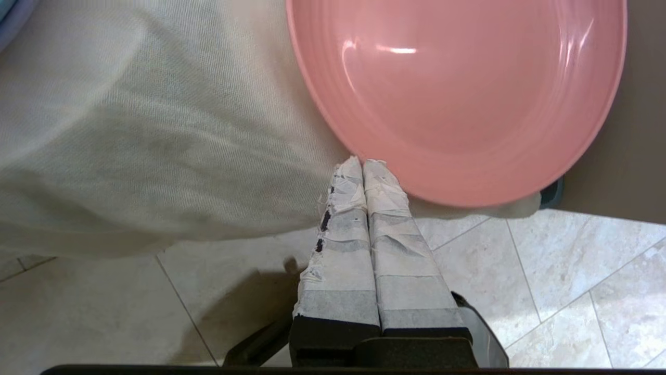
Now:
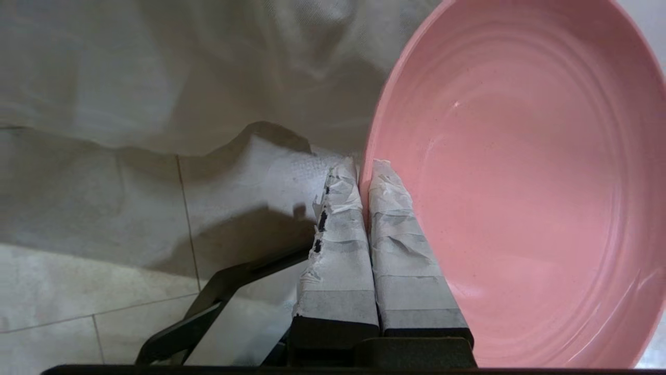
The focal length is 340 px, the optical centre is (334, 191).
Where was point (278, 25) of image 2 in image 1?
[137, 224]
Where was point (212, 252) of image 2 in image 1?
[219, 331]
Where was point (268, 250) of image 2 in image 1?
[272, 311]
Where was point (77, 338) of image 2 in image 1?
out of view
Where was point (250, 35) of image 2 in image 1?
[118, 235]
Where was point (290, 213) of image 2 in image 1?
[282, 270]
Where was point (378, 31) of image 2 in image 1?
[236, 197]
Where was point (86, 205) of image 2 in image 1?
[86, 329]
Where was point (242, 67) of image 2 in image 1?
[132, 248]
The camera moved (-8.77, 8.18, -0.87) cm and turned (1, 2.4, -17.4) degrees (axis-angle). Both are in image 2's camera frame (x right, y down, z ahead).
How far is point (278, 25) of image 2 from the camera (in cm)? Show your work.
Same point in image 1: (137, 224)
Lens distortion: small
Without the rotation = (137, 224) rotated by (-1, -2.4, 17.4) degrees = (116, 167)
Disparity in x = 116 − 278 = -162 px
Pixels from centre = 116 − 334 = -218 px
Depth = (focal length × move right − pixels from centre × move ahead) ÷ disparity = (340 × (-8.77) − (-218) × (-0.87)) ÷ (-162) = (-2981.8 − 189.66) ÷ (-162) = -3171.46 ÷ (-162) = 19.6 cm
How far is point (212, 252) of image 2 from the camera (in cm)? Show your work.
Same point in image 1: (219, 331)
Lens distortion: small
Without the rotation = (219, 331) rotated by (-1, -2.4, 17.4) degrees = (164, 296)
Disparity in x = 164 − 212 = -48 px
Pixels from centre = 164 − 334 = -170 px
Depth = (focal length × move right − pixels from centre × move ahead) ÷ disparity = (340 × (-8.77) − (-170) × (-0.87)) ÷ (-48) = (-2981.8 − 147.9) ÷ (-48) = -3129.7 ÷ (-48) = 65.2 cm
